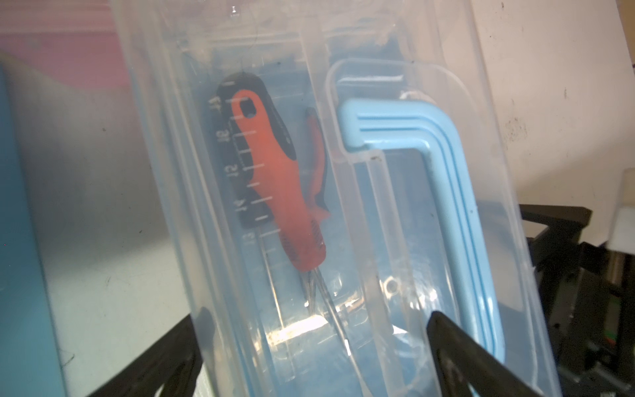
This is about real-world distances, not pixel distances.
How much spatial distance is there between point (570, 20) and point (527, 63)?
0.118m

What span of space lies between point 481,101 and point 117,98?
0.359 m

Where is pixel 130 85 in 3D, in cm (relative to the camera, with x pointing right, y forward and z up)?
(-14.1, 16.8, 7.9)

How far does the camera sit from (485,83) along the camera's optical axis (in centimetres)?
26.5

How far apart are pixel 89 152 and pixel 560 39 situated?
1.800ft

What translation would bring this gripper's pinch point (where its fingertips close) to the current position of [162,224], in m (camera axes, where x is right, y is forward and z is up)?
(-0.119, 0.076, 0.030)

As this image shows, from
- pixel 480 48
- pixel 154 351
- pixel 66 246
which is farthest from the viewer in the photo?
pixel 480 48

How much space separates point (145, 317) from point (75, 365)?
0.048m

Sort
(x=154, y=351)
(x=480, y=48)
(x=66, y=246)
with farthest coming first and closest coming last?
(x=480, y=48) → (x=66, y=246) → (x=154, y=351)

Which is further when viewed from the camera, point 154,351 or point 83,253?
point 83,253

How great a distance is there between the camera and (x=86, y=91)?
161 mm

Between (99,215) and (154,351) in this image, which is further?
(99,215)

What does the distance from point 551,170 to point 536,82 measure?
0.355 feet

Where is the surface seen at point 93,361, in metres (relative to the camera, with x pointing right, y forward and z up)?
(-0.158, 0.156, -0.109)

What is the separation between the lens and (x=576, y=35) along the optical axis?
314mm

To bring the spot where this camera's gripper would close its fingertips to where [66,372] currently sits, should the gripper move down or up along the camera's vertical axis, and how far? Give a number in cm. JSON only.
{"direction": "down", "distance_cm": 6.3}

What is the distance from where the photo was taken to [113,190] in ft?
0.536

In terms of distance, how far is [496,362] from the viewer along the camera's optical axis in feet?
0.218

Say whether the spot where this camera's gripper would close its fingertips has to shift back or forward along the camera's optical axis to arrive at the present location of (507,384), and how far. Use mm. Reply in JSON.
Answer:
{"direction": "back", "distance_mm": 36}

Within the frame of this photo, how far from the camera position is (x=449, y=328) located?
0.081 meters

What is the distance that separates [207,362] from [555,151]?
43.0 centimetres

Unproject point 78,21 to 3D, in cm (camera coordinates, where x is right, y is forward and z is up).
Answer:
(-17.4, 16.1, 11.9)

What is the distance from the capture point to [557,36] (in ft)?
0.993

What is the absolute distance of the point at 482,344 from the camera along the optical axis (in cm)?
16.4

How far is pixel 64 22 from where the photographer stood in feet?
0.523

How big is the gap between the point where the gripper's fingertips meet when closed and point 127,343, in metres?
0.162

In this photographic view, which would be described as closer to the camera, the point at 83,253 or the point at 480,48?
the point at 83,253
